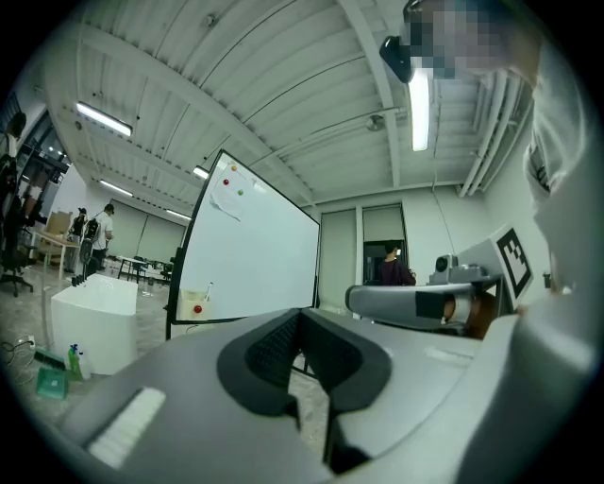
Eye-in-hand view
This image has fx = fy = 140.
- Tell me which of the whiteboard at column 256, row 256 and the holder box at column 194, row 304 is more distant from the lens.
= whiteboard
